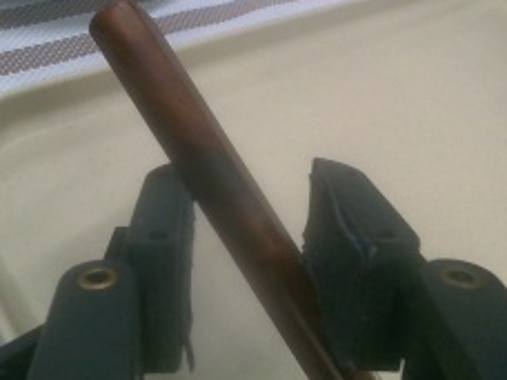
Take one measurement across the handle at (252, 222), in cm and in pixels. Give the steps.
Real size ≈ 1.1 cm
Edges: (223, 241), (272, 210)
Size in pixels = √((272 - 223)² + (241 - 210)²) = 58 px
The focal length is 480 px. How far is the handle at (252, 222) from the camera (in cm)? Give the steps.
Distance from the camera = focal length · real size / size in pixels = 480 · 1.1 / 58 = 9.1 cm
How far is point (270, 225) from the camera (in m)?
0.09
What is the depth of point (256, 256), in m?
0.09
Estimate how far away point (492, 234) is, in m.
0.19
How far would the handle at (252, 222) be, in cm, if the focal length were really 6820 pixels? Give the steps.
Distance from the camera = focal length · real size / size in pixels = 6820 · 1.1 / 58 = 129.3 cm
